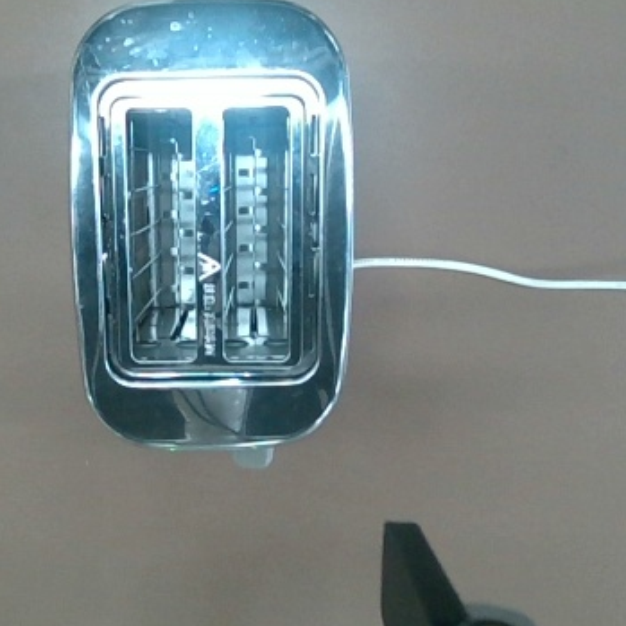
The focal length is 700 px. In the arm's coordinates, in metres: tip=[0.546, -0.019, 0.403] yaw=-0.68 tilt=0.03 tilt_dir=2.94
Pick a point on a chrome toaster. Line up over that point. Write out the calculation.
Chrome toaster: pixel (207, 273)
Where the gripper would land: (220, 339)
Offset right in the image ≈ -0.007 m
Offset up in the image ≈ 0.037 m
Image right, in the arm's axes = (cos(yaw), sin(yaw)) = (cos(-0.68), sin(-0.68)) = (0.778, -0.629)
Image up, in the arm's axes = (-sin(yaw), cos(yaw)) = (0.629, 0.778)
Move = offset right × image right + offset up × image up = -0.007 × (0.778, -0.629) + 0.037 × (0.629, 0.778) = (0.018, 0.033) m
New position = tip + move = (0.546, -0.019) + (0.018, 0.033) = (0.564, 0.014) m
Distance to move = √(0.018² + 0.033²) = 0.038 m
Lined up to begin with (within 0.02 m)? 0.038 ≥ 0.02, so no
